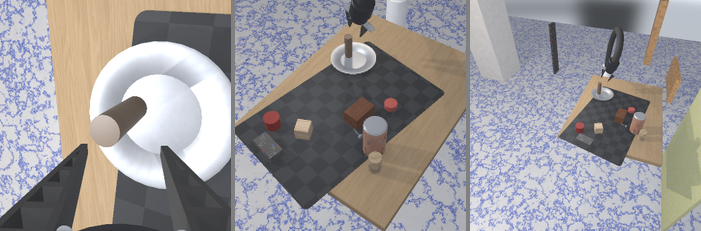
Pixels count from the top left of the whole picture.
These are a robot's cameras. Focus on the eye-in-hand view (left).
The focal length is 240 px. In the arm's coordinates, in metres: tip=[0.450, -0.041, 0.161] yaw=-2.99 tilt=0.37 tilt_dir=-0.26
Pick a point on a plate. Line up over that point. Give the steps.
Plate: at (174, 111)
Going straight down, the gripper lands at: (161, 107)
Gap right in the picture ≈ 0.014 m
Gap up in the picture ≈ -0.002 m
Picture right, in the arm's axes = (cos(yaw), sin(yaw)) = (cos(-2.99), sin(-2.99)) = (-0.989, -0.151)
Picture up, in the arm's axes = (-sin(yaw), cos(yaw)) = (0.151, -0.989)
Move = gap right × picture right + gap up × picture up = 0.014 × (-0.989, -0.151) + (-0.002) × (0.151, -0.989) = (-0.014, 0.000) m
New position = tip + move = (0.450, -0.041) + (-0.014, 0.000) = (0.436, -0.041) m
Length of the move = √((-0.014)² + 0.000²) = 0.014 m
Lined up before the move (within 0.02 m)? 0.014 < 0.02, so yes
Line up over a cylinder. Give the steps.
Cylinder: at (117, 121)
Going straight down, the gripper lands at: (161, 107)
Gap right in the picture ≈ -0.020 m
Gap up in the picture ≈ 0.006 m (measured in the arm's xy plane; from this camera angle, the point appears below the landing spot)
Picture right, in the arm's axes = (cos(yaw), sin(yaw)) = (cos(-2.99), sin(-2.99)) = (-0.989, -0.151)
Picture up, in the arm's axes = (-sin(yaw), cos(yaw)) = (0.151, -0.989)
Move = gap right × picture right + gap up × picture up = -0.020 × (-0.989, -0.151) + 0.006 × (0.151, -0.989) = (0.021, -0.003) m
New position = tip + move = (0.450, -0.041) + (0.021, -0.003) = (0.471, -0.044) m
Length of the move = √(0.021² + (-0.003)²) = 0.021 m
Lined up before the move (within 0.02 m)? 0.021 ≥ 0.02, so no
